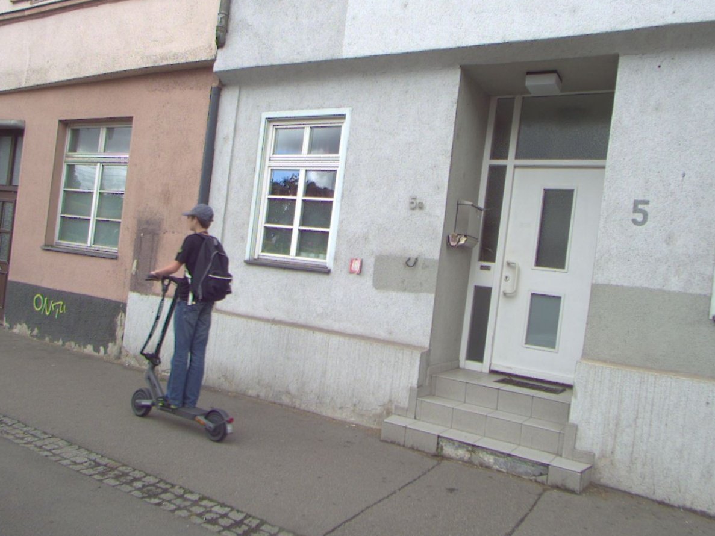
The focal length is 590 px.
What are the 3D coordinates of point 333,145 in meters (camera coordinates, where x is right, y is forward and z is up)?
(-0.27, 6.82, 1.34)

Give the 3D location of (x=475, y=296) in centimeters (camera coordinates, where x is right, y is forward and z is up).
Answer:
(126, 640, -29)

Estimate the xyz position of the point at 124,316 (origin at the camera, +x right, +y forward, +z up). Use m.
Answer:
(-3.04, 7.62, -0.61)

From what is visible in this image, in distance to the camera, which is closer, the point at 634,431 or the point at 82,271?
the point at 634,431

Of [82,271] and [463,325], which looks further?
[82,271]

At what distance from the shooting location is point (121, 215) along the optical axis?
8.09 m

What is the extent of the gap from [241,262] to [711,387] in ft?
12.1

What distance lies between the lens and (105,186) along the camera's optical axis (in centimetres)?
826

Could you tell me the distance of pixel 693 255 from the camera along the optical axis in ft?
15.3

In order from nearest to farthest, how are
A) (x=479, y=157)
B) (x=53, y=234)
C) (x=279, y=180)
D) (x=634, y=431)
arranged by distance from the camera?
(x=634, y=431) < (x=479, y=157) < (x=279, y=180) < (x=53, y=234)

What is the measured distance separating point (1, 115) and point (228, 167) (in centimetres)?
480

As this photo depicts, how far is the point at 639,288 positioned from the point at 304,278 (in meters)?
3.26

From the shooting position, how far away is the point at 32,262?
8672mm

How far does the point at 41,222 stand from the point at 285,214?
4.09m

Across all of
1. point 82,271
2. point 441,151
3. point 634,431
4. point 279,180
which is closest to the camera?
point 634,431

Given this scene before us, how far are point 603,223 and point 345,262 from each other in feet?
8.09

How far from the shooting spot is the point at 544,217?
20.2 ft

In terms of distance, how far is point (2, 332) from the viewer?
8700 millimetres

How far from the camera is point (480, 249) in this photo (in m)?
6.40

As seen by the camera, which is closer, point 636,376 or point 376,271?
point 636,376

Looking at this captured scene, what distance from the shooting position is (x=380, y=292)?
5973 millimetres

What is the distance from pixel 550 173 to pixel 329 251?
7.85 feet

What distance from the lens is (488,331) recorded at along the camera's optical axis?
297 inches
